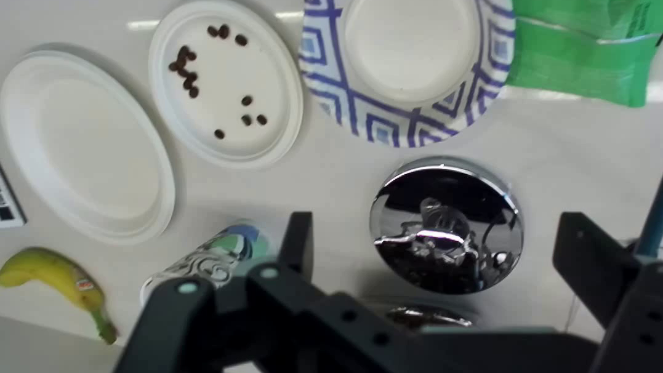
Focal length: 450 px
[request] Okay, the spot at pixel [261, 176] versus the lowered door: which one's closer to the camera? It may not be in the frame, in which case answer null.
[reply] null
[request] Find the distance between the spot at pixel [657, 148] and the camera. In inches, please.
[reply] 11.9
[request] At which pixel can you see a green packet, and how far away, in inches? It may not be in the frame, in which case answer null.
[reply] [602, 29], 10.3 inches
[request] Locate a shiny lid with one point. It may not be in the frame, in which case answer null.
[reply] [446, 231]
[request] I'd like the distance from the camera to the spot at pixel [436, 55]. In inches, please.
[reply] 12.9
[request] Do you have the banana sticker in sight?
[reply] yes
